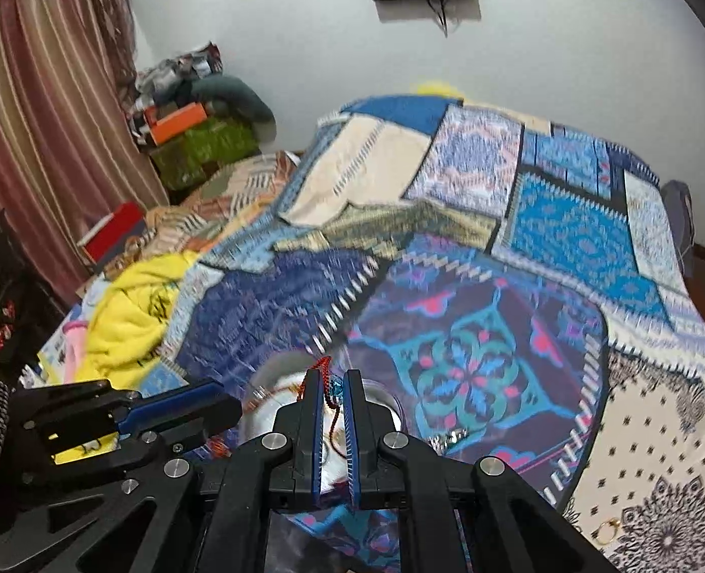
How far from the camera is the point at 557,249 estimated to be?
33.9cm

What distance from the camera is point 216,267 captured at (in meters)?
0.383

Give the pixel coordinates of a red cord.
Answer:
[324, 363]

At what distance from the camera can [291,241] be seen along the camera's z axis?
1.190 ft

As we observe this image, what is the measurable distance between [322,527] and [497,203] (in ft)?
1.544

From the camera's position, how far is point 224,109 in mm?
1286

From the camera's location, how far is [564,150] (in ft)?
1.501

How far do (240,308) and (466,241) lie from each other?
0.226 metres

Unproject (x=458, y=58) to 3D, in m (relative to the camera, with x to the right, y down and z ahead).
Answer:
(0.447, -0.922, 0.956)

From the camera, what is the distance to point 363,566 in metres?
0.122

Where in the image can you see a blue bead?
(335, 389)

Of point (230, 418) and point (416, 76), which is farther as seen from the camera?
point (416, 76)

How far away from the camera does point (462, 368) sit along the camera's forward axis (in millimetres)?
195

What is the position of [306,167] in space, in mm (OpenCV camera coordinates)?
(-79, -213, 522)

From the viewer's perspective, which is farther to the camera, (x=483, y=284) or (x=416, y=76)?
(x=416, y=76)

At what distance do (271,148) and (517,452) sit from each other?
184.2cm

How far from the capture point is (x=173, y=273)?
444 mm

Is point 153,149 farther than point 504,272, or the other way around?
point 153,149

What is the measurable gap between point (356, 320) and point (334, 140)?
1.413 feet
